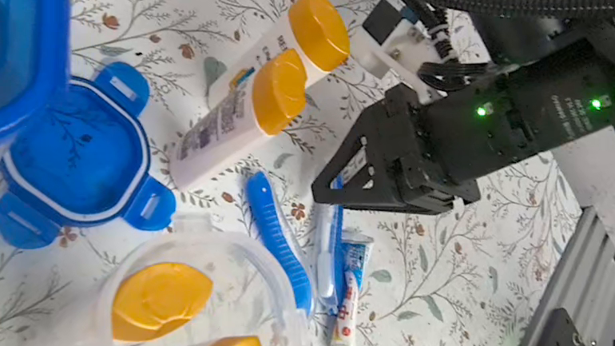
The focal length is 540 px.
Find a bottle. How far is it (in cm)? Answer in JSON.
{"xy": [266, 103], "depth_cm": 27.3}
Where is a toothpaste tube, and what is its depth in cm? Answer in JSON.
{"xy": [356, 246], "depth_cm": 41.4}
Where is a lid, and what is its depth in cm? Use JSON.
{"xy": [319, 26], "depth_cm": 30.5}
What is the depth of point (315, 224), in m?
0.41
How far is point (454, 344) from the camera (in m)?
0.47
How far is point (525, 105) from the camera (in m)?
0.32
